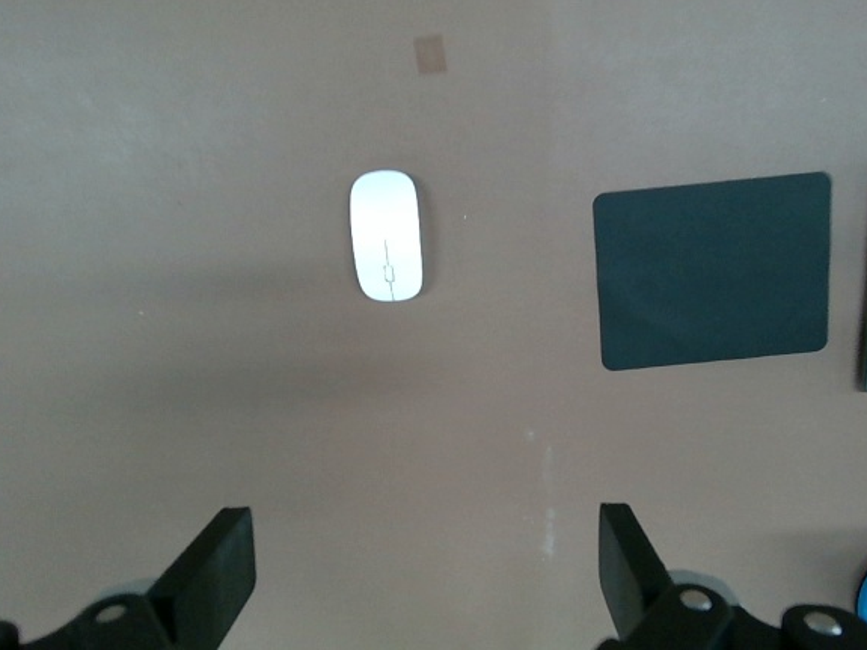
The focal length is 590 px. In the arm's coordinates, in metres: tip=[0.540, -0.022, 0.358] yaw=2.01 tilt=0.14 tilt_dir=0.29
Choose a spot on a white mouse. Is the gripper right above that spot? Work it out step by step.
White mouse: at (386, 228)
Spot straight below the gripper: (462, 272)
Offset right in the image ≈ -0.065 m
Offset up in the image ≈ 0.040 m
Image right, in the arm's axes = (cos(yaw), sin(yaw)) = (cos(2.01), sin(2.01)) = (-0.425, 0.905)
Image up, in the arm's axes = (-sin(yaw), cos(yaw)) = (-0.905, -0.425)
Move = offset right × image right + offset up × image up = -0.065 × (-0.425, 0.905) + 0.040 × (-0.905, -0.425) = (-0.009, -0.076) m
Target = tip + move = (0.540, -0.022) + (-0.009, -0.076) = (0.531, -0.098) m
Length of the move = √((-0.009)² + (-0.076)²) = 0.077 m
Lined up (within 0.02 m)? 0.077 ≥ 0.02, so no
